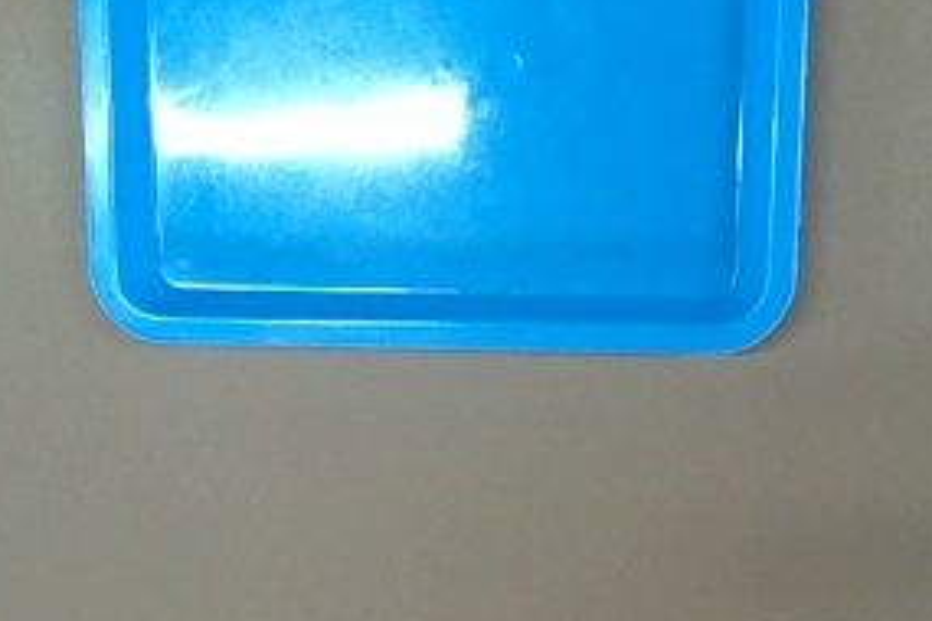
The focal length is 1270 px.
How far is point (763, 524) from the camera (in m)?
0.63
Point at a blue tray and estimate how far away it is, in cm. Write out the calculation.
Position in the image: (449, 24)
Edges: (83, 53), (802, 53)
Span in pixels = 802 - 83 = 719 px
True span ≈ 32.9 cm
Distance from the camera = focal length × true span / span in pixels = 1270 × 32.9 / 719 = 58.1 cm
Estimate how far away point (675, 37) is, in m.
0.60
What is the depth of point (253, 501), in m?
0.64
